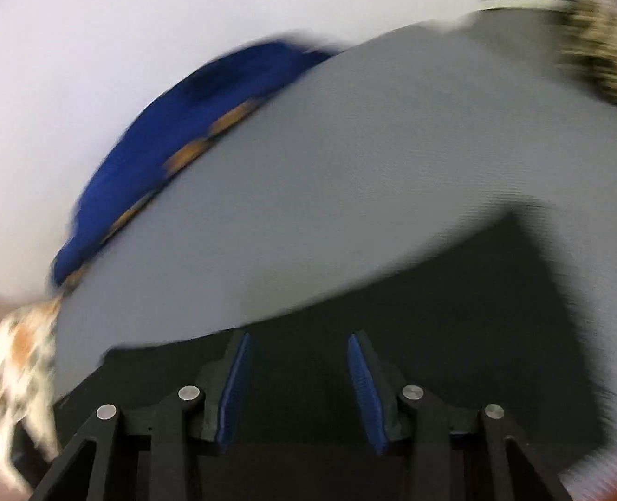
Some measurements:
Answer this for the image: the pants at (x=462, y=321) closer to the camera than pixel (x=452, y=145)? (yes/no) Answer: Yes
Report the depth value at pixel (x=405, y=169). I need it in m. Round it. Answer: ~0.22 m
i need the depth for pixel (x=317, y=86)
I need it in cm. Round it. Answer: ~35 cm
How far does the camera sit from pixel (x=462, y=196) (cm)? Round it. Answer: ~19 cm
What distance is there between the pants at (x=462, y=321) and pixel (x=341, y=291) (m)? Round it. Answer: ~0.09 m
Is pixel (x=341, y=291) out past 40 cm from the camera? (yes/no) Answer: No
